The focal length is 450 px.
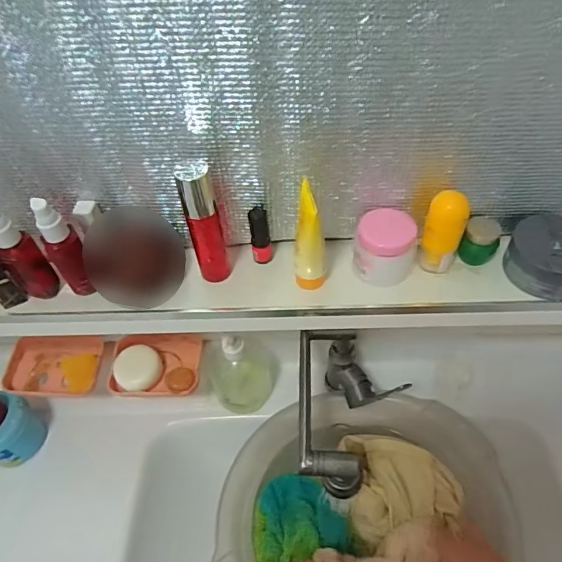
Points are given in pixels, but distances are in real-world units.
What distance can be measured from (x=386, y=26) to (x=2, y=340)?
2.409ft

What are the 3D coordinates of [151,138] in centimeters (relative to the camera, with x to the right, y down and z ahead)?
(-11.4, -12.6, 40.1)

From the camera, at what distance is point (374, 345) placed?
2.311 ft

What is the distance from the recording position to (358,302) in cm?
51.4

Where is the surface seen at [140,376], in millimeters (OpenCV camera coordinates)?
(-186, 126, 603)

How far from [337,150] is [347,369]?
0.332 metres

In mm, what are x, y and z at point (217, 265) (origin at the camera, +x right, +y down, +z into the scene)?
(-66, -16, 469)

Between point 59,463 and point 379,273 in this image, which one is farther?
point 59,463

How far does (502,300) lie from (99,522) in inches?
26.50

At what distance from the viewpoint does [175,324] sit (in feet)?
1.814

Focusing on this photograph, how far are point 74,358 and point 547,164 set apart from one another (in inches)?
24.47

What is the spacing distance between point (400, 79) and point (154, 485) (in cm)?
58.6

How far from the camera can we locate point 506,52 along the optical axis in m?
0.347

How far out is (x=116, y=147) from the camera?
40.7 centimetres

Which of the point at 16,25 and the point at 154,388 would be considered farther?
the point at 154,388

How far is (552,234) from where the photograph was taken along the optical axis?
0.444 metres

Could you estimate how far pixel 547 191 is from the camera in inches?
17.68

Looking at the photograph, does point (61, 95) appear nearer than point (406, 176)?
Yes

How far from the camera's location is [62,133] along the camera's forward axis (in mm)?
395

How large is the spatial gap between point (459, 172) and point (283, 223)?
0.181 m

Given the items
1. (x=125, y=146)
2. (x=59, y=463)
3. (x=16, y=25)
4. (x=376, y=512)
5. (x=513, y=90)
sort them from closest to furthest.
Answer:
(x=16, y=25)
(x=513, y=90)
(x=125, y=146)
(x=376, y=512)
(x=59, y=463)

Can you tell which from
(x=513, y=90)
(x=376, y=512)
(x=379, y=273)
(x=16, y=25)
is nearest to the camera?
(x=16, y=25)

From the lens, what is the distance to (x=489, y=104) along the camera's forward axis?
14.73 inches
